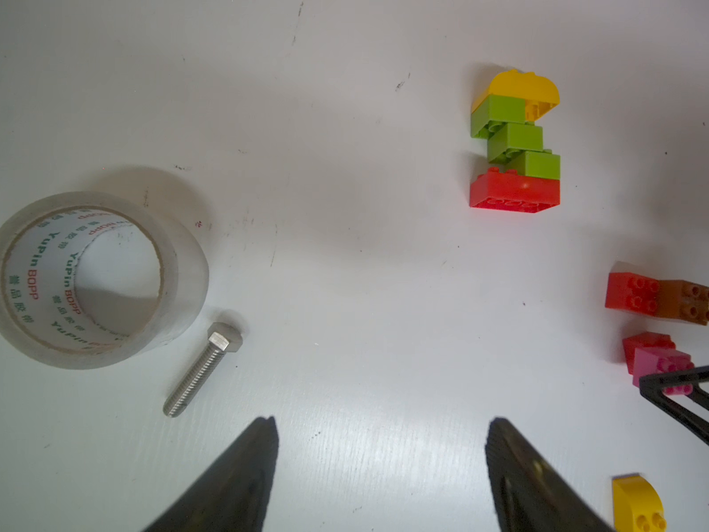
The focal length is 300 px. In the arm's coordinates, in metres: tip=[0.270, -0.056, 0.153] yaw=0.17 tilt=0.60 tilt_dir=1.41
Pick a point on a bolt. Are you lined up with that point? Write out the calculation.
Bolt: pixel (225, 337)
Spot straight below the gripper: (343, 351)
Gap right in the picture ≈ -0.082 m
Gap up in the picture ≈ 0.015 m
Picture right, in the arm's axes = (cos(yaw), sin(yaw)) = (cos(0.17), sin(0.17)) = (0.986, 0.169)
Picture up, in the arm's axes = (-sin(yaw), cos(yaw)) = (-0.169, 0.986)
Move = gap right × picture right + gap up × picture up = -0.082 × (0.986, 0.169) + 0.015 × (-0.169, 0.986) = (-0.083, 0.001) m
Goal = tip + move = (0.270, -0.056) + (-0.083, 0.001) = (0.187, -0.055) m
Distance to move = √((-0.083)² + 0.001²) = 0.083 m
Lined up (within 0.02 m)? 0.083 ≥ 0.02, so no
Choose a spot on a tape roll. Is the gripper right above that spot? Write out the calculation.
Tape roll: pixel (39, 244)
Spot straight below the gripper: (343, 351)
Gap right in the picture ≈ -0.183 m
Gap up in the picture ≈ 0.070 m
Picture right, in the arm's axes = (cos(yaw), sin(yaw)) = (cos(0.17), sin(0.17)) = (0.986, 0.169)
Picture up, in the arm's axes = (-sin(yaw), cos(yaw)) = (-0.169, 0.986)
Move = gap right × picture right + gap up × picture up = -0.183 × (0.986, 0.169) + 0.070 × (-0.169, 0.986) = (-0.192, 0.038) m
Goal = tip + move = (0.270, -0.056) + (-0.192, 0.038) = (0.078, -0.018) m
Distance to move = √((-0.192)² + 0.038²) = 0.196 m
Lined up (within 0.02 m)? 0.196 ≥ 0.02, so no
